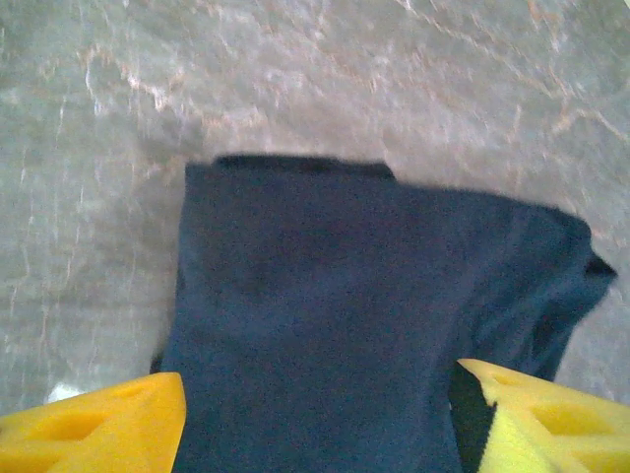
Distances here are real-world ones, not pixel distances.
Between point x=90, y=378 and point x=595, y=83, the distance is 35.3 cm.
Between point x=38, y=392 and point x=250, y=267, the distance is 12.0 cm.
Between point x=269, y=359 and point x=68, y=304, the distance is 9.9 cm.
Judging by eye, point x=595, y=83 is 25.6 cm from the camera.
